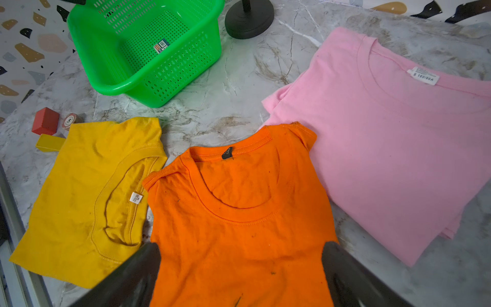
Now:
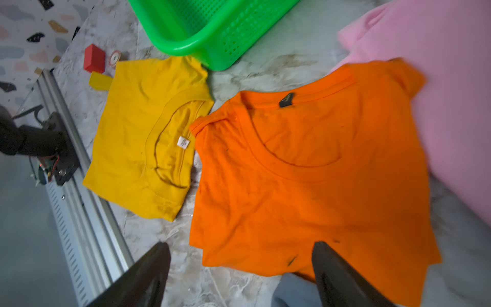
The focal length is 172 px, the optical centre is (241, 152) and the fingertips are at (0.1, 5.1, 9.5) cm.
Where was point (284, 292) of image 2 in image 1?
out of view
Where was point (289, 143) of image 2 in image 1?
[231, 189]
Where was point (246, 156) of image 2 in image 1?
[196, 205]
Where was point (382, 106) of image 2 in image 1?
[290, 155]
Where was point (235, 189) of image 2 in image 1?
[186, 238]
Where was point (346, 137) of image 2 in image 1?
[273, 180]
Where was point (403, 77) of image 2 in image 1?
[300, 135]
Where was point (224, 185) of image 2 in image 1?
[175, 236]
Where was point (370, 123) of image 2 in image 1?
[286, 169]
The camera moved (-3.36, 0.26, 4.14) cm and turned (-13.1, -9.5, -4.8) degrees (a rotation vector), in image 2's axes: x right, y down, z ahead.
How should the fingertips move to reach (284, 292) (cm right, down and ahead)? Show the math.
In image 1: out of view, so can't triangulate
Depth ≈ 17.7 cm
Right of the camera ≈ 4.4 cm
Down from the camera ≈ 13.5 cm
Offset = (right, down, depth) - fingertips = (4.4, 13.5, 17.7) - (0.1, 5.1, 9.5) = (4.3, 8.4, 8.2) cm
Between the fingers? no
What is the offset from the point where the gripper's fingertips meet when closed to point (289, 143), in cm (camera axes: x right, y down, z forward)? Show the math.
In image 1: (231, 189)
Lens distortion: small
Without the rotation = (231, 189) rotated by (13.1, 9.5, 4.8) degrees = (258, 149)
Disparity in x = 258 - 289 = -31 px
Pixels from centre = 258 - 241 = 17 px
Depth = (focal length · move right - pixels from centre · move ahead) / disparity = (172 · (-3.36) - 17 · 4.14) / (-31) = (-577.92 - 70.38) / (-31) = -648.3 / (-31) = 20.9 cm
Right of the camera ≈ 5.7 cm
Down from the camera ≈ -1.0 cm
Offset = (right, down, depth) - fingertips = (5.7, -1.0, 20.9) - (0.1, 5.1, 9.5) = (5.6, -6.1, 11.4) cm
Between the fingers? no
